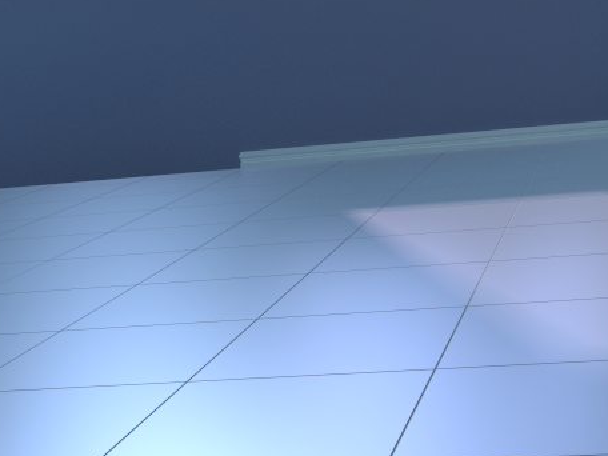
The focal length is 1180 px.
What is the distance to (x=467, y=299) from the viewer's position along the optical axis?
6.99 ft

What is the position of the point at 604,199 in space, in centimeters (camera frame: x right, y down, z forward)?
(76, -7, 295)

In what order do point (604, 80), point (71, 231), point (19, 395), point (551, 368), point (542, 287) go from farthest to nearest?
point (604, 80) → point (71, 231) → point (542, 287) → point (19, 395) → point (551, 368)

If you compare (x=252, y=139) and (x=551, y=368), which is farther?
(x=252, y=139)

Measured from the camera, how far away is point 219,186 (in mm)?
4124

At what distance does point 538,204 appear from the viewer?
300 centimetres

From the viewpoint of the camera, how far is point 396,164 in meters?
4.12

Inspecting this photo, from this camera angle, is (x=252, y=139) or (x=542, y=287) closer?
(x=542, y=287)

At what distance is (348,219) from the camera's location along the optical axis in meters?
3.13

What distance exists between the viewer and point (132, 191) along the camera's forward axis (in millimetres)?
4261

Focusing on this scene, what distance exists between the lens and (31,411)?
1.82m

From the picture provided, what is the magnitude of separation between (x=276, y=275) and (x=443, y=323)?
0.63 meters

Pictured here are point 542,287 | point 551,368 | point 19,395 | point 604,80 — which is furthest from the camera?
point 604,80

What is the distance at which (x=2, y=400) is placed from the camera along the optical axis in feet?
6.22

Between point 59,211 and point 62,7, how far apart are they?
1.04 meters

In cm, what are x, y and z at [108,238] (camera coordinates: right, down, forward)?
(-53, 2, 331)

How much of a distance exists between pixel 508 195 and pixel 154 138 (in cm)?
185

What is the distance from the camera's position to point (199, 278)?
2625mm

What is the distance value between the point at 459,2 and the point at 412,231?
5.32 feet

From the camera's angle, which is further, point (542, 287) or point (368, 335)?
point (542, 287)

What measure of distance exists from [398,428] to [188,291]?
1050 mm

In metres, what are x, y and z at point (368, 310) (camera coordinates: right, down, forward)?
(0.12, 0.15, 2.15)

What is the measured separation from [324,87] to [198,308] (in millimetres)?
2198
